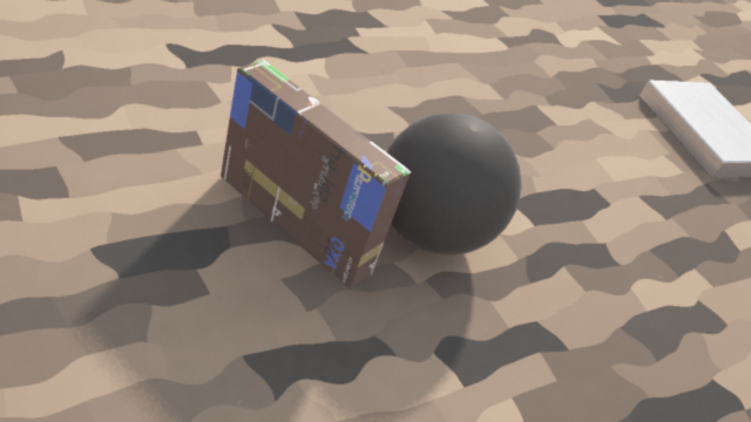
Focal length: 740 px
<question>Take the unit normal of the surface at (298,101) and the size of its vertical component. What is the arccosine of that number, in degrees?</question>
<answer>0°</answer>
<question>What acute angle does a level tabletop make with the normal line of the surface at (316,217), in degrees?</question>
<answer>0°</answer>
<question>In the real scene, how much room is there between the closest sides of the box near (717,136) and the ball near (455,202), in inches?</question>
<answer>6 inches</answer>
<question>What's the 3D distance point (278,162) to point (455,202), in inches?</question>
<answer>3 inches</answer>
